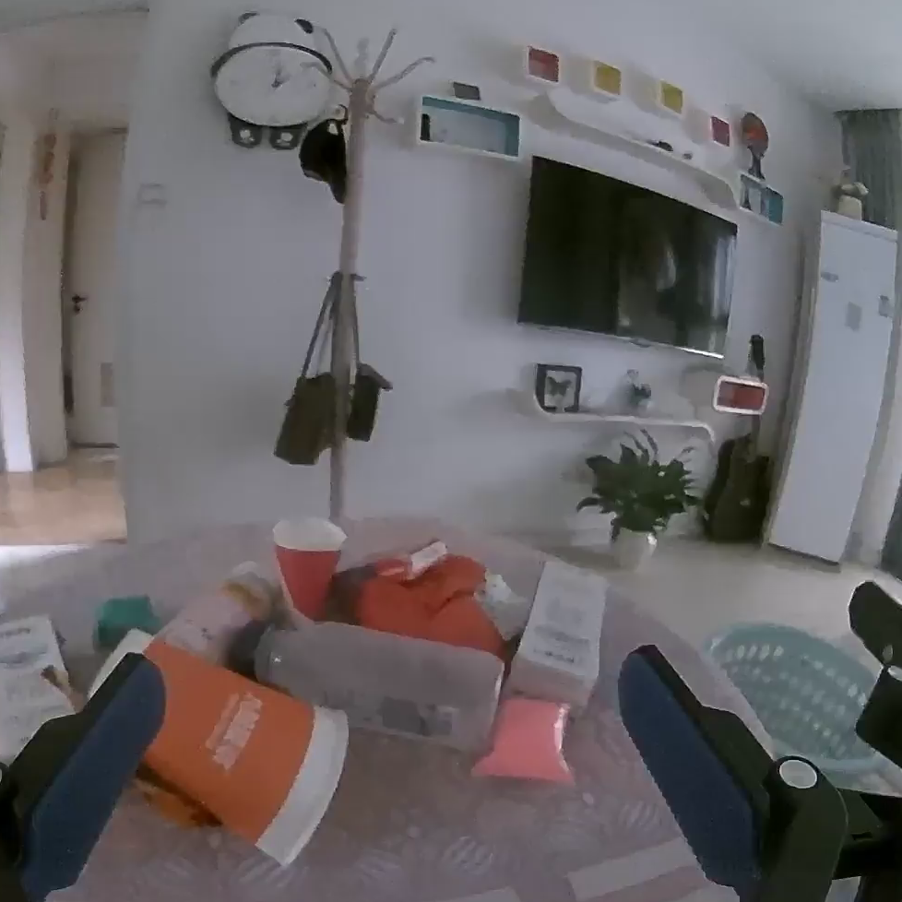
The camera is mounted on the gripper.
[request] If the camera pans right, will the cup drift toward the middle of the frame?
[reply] no
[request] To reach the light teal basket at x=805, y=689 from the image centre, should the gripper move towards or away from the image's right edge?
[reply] towards
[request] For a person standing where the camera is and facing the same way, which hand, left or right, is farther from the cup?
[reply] right
